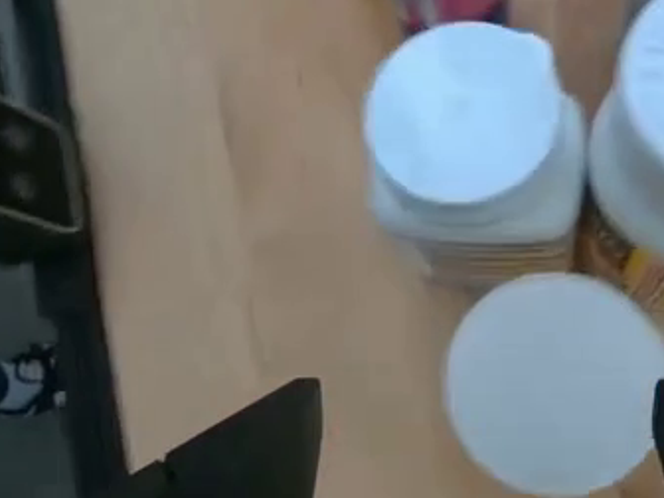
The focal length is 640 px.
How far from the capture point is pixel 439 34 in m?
0.130

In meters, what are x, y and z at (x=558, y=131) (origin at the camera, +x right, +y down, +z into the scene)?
(0.043, -0.022, 0.119)

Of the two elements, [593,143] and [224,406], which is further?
[224,406]

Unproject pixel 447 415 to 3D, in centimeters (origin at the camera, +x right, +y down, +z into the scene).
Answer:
(3.6, 5.1, 19.2)

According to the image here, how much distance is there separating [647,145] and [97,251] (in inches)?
7.91

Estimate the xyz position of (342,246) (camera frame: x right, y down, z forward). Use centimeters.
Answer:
(0.4, -0.1, 21.8)

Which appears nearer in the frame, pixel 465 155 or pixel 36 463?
pixel 465 155

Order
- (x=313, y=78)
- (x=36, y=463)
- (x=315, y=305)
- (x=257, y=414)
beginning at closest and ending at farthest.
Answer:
(x=257, y=414) → (x=315, y=305) → (x=313, y=78) → (x=36, y=463)

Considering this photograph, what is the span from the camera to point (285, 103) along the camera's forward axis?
9.42 inches

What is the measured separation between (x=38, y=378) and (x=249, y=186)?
41.99 inches

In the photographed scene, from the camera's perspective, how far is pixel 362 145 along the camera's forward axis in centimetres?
22.5

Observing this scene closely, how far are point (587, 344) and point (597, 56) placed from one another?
0.125m

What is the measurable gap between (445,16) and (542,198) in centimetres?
9.0

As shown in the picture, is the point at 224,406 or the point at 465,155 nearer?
the point at 465,155

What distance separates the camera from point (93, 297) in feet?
0.800

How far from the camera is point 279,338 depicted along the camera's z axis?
0.217 m

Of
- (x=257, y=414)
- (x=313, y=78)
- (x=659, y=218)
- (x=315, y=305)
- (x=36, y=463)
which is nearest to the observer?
(x=257, y=414)

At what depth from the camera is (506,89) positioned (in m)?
0.122

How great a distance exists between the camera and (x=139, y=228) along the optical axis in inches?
9.68

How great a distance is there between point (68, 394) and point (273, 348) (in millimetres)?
77

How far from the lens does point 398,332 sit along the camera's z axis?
0.669ft

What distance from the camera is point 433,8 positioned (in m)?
0.189

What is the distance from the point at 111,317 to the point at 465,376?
0.502 feet
